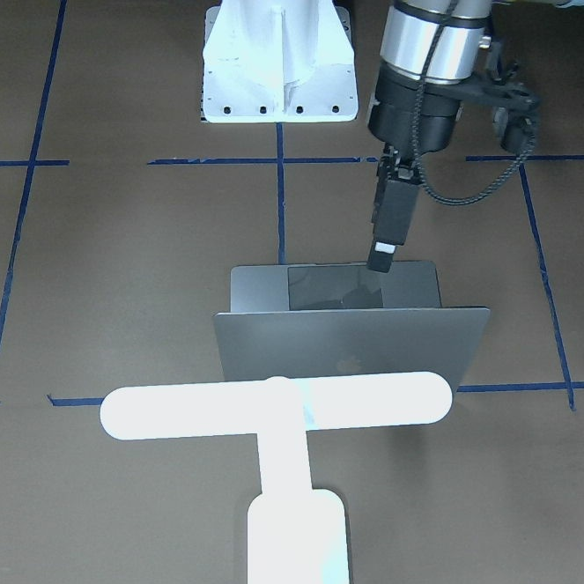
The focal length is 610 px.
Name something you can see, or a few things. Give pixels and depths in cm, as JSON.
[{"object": "white desk lamp", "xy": [298, 575], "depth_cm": 42.4}]
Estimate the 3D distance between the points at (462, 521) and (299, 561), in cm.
41.0
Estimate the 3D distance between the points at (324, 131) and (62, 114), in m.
0.439
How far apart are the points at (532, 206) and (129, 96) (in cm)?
70.0
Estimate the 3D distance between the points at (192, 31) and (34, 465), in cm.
79.8
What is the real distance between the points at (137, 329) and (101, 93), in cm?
44.8
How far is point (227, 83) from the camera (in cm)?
104.1
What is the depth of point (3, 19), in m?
1.094
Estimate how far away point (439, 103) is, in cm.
48.1
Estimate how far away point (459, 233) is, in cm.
95.9
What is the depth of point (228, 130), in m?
1.018
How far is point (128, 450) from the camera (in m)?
0.797
